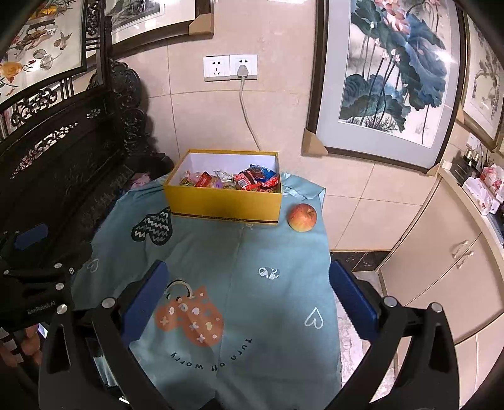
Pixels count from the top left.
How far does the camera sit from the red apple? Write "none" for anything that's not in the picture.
It's roughly 502 millimeters from the lens.
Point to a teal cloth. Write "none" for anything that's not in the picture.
(252, 252)
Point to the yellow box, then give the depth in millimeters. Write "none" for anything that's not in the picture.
(225, 203), 519 millimeters
